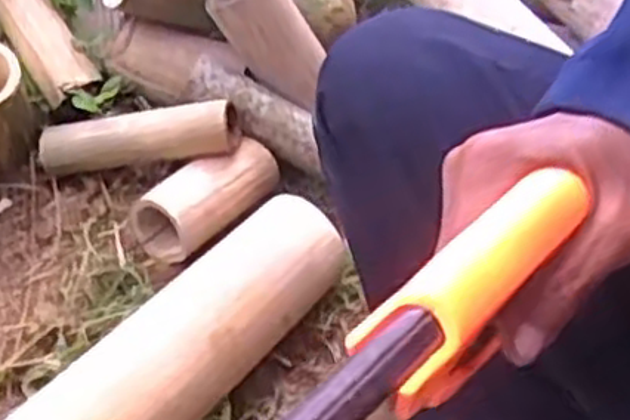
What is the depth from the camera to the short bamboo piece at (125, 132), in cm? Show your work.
Edges: (39, 154), (236, 125)
True span parallel to the image plane ≈ 17.6 cm
Apparent span = sqrt((236 - 39)^2 + (154 - 125)^2) = 199 px
Focal length ≈ 940 px
Depth = focal length * true span / apparent span = 940 * 17.6 / 199 = 83.1 cm
